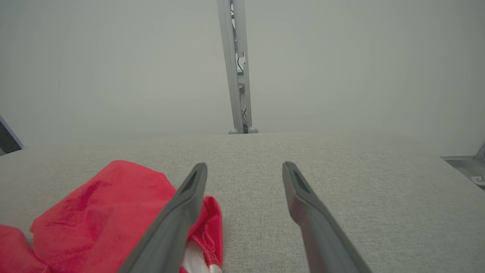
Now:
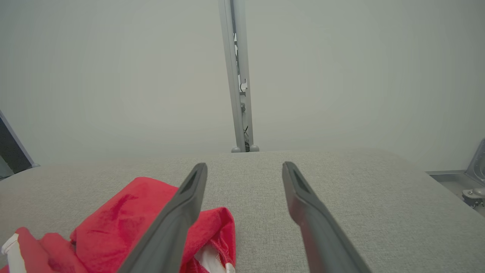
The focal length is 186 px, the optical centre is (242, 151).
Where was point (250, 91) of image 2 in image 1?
[249, 70]
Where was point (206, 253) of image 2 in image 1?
[188, 250]
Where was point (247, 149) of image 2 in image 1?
[245, 131]
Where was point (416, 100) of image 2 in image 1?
[429, 79]
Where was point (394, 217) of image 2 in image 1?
[410, 209]
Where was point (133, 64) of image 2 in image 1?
[119, 36]
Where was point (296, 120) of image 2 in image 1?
[298, 99]
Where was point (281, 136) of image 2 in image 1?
[282, 118]
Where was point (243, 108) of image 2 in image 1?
[242, 89]
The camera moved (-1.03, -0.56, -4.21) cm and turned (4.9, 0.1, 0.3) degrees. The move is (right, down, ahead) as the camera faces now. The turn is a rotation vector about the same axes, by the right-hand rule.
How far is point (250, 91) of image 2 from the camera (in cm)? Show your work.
Same point in image 1: (249, 70)
Lens distortion: small
Corrected for the turn = (249, 70) rotated by (-4.9, -0.1, -0.3) degrees = (248, 88)
Parallax in y = 88 - 91 = -3 px, too small to triangulate
Depth ≈ 68.7 cm
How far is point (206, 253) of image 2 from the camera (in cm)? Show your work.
Same point in image 1: (188, 250)
Lens distortion: small
Corrected for the turn = (188, 250) rotated by (-4.9, -0.1, -0.3) degrees = (185, 272)
Parallax in x = 185 - 206 = -21 px
Pixels from centre = 185 - 242 = -57 px
Depth = (focal length · move right - pixels from centre · move ahead) / parallax = (186 · (-1.03) - (-57) · (-4.21)) / (-21) = (-191.58 - 239.97) / (-21) = -431.55 / (-21) = 20.6 cm
